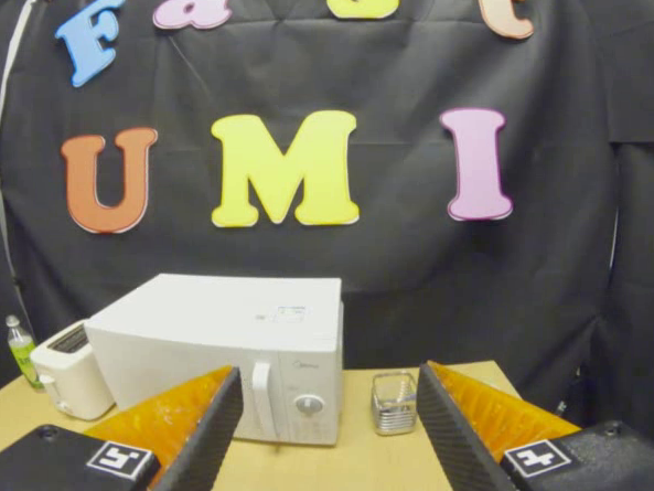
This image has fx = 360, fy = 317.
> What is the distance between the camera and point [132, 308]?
580 mm from the camera.
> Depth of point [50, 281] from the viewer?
I'd estimate 859 mm.
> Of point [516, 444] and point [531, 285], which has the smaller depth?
Point [516, 444], by the look of it.
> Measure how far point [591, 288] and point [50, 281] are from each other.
Roughly 1664 mm in a straight line.
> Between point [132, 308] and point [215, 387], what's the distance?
They're about 557 mm apart.
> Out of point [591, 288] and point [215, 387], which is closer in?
Point [215, 387], I think.
